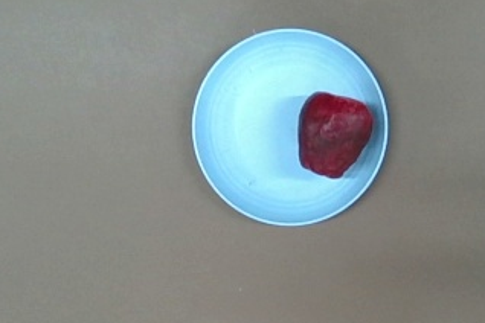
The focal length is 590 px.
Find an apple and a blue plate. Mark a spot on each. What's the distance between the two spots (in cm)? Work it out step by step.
Apple: at (336, 133), depth ≈ 57.5 cm
Blue plate: at (252, 130), depth ≈ 62.6 cm
Difference across the image ≈ 8.5 cm
Depth difference = 62.6 - 57.5 = 5.1 cm
Total distance = √(difference across the image² + depth difference²) = √(8.5² + 5.1²) = 9.9 cm
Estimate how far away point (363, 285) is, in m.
0.66
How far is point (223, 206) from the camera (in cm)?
64.6
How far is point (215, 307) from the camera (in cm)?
67.0
